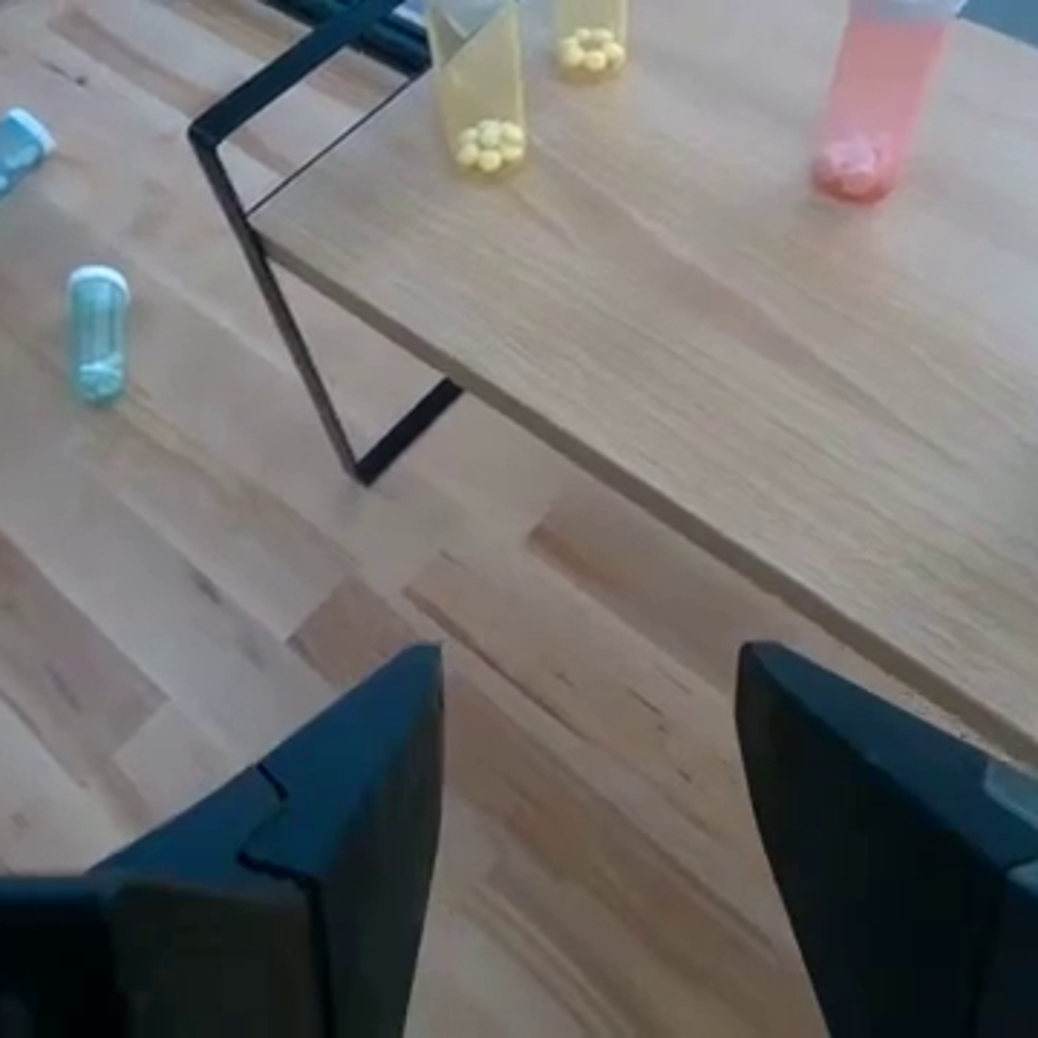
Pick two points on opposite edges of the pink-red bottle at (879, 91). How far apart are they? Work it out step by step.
True size ~ 2.3 cm
Opposite edges: (836, 75), (920, 106)
Size in the image = sqrt((920 - 836)**2 + (106 - 75)**2) = 90 px
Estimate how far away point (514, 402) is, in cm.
23.7
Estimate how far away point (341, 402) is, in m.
0.420
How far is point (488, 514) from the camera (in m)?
0.387
